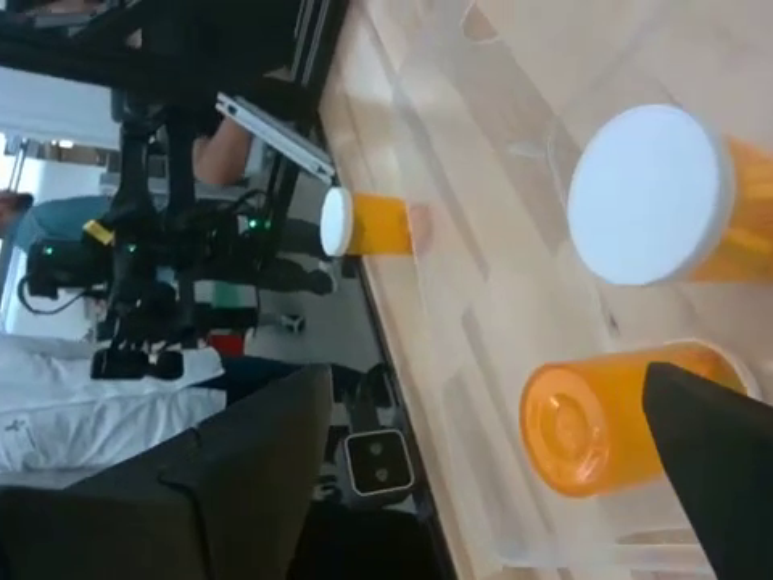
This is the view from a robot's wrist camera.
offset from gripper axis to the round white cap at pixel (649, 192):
38 mm right / 35 mm up
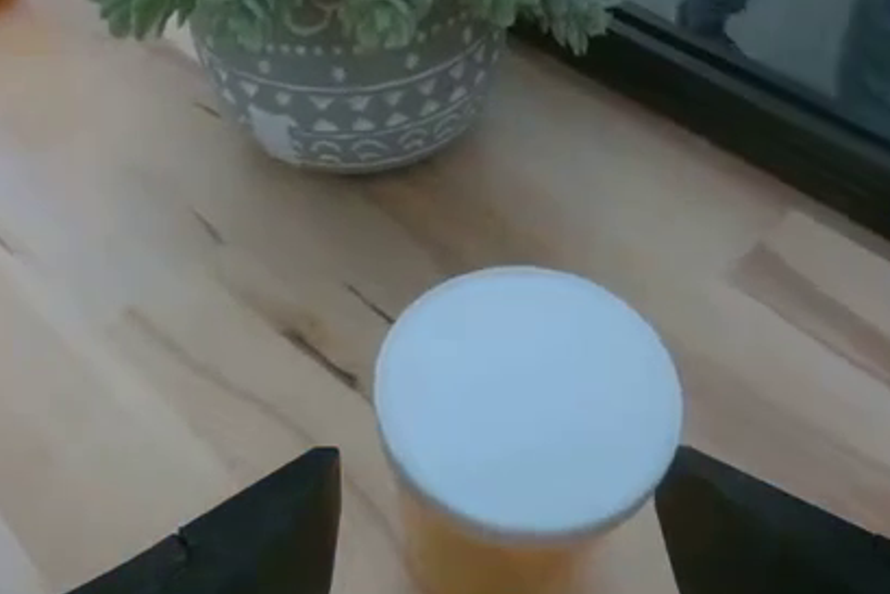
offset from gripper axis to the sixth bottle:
2 mm right / 13 mm up
